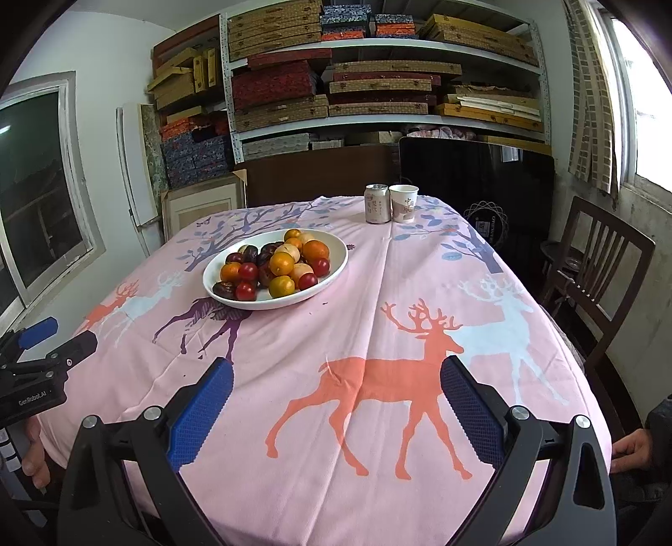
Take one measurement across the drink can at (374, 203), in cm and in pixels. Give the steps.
Actual size ≈ 6.3 cm
Edges: (364, 204), (390, 203)
Size in pixels = √((390 − 364)² + (204 − 203)²) = 26 px
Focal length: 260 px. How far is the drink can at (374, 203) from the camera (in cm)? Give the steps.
Distance = focal length × actual size ÷ size in pixels = 260 × 6.3 ÷ 26 = 63.0 cm
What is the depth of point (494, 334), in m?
0.274
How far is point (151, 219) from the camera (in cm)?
136.6
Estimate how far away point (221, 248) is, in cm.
59.2
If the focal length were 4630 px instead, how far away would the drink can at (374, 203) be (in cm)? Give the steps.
Distance = focal length × actual size ÷ size in pixels = 4630 × 6.3 ÷ 26 = 1121.9 cm
